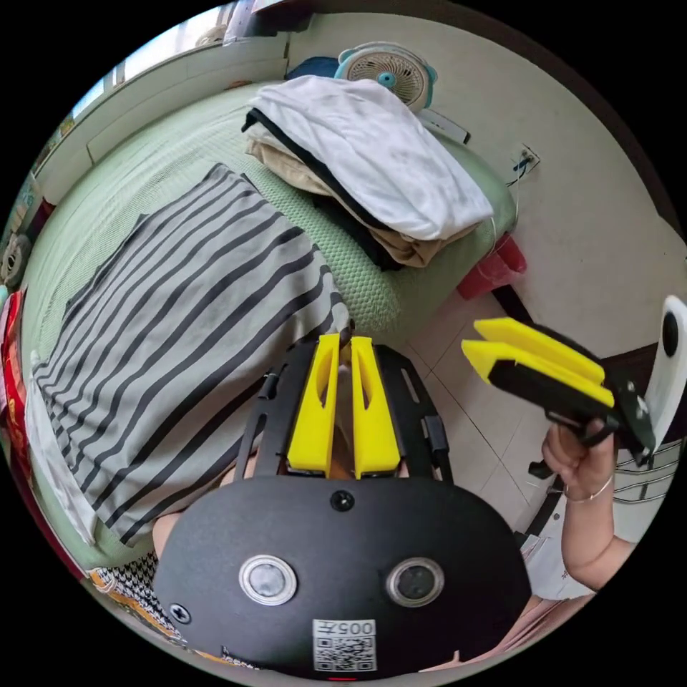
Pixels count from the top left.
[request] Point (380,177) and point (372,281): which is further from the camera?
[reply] Point (372,281).
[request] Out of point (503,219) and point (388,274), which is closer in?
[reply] Point (388,274).
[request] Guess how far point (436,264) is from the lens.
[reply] 36.8 cm.
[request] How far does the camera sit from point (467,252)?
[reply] 43.0 cm.
